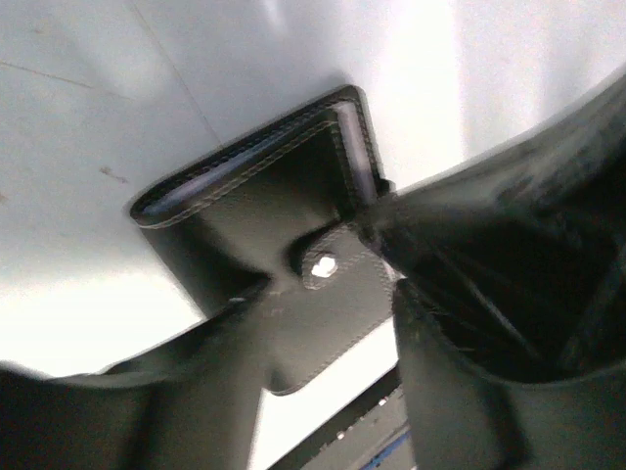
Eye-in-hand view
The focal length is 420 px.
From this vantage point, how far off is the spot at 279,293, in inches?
roughly 6.2 inches
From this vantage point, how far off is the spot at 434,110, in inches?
roughly 6.7 inches
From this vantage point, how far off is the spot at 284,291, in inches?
roughly 6.2 inches
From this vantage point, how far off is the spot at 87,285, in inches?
roughly 5.2 inches
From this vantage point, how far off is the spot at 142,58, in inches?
roughly 4.3 inches
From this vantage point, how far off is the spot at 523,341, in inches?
roughly 3.9 inches
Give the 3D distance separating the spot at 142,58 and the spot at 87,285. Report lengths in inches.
roughly 2.7 inches
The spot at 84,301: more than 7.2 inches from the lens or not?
nope
